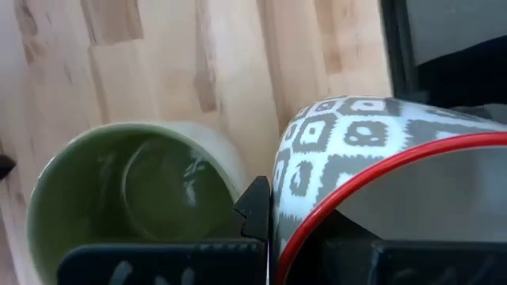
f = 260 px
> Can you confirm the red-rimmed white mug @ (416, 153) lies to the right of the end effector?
yes
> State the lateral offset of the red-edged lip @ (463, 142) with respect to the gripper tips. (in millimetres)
right by 37
